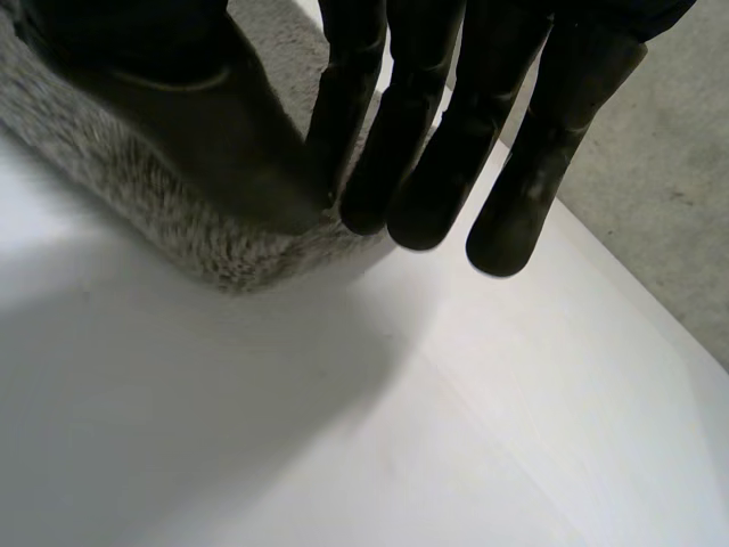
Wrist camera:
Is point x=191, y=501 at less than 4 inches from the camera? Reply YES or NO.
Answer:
NO
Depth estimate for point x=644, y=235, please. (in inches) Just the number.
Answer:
23.0
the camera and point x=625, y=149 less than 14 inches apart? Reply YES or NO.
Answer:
NO
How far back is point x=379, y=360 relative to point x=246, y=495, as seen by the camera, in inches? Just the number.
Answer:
2.9
